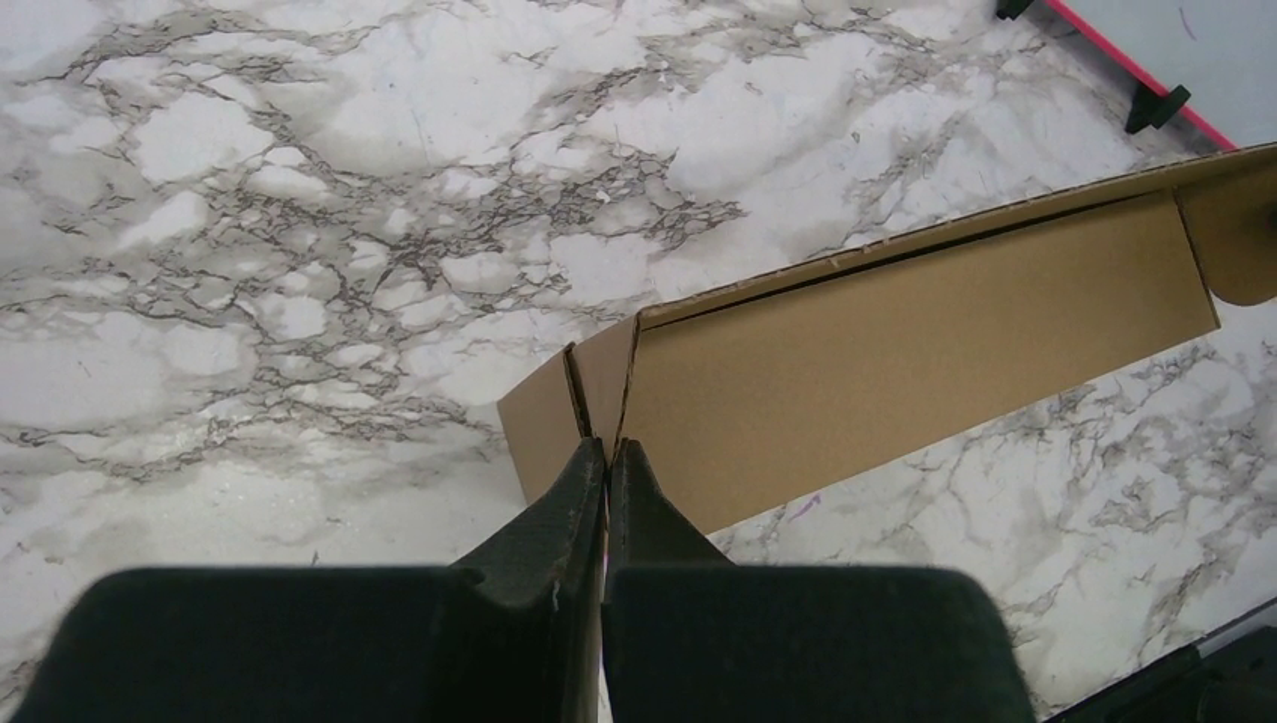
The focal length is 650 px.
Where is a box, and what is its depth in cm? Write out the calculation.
Position in the image: (782, 380)
Edges: (878, 245), (934, 442)
Span in pixels = √((934 - 878)² + (442 - 245)²) = 205 px
Physical span ≈ 6.5 cm
Depth = focal length · physical span / span in pixels = 650 · 6.5 / 205 = 20.6 cm
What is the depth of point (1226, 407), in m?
0.531
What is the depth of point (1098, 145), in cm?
51.0
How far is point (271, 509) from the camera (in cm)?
30.7
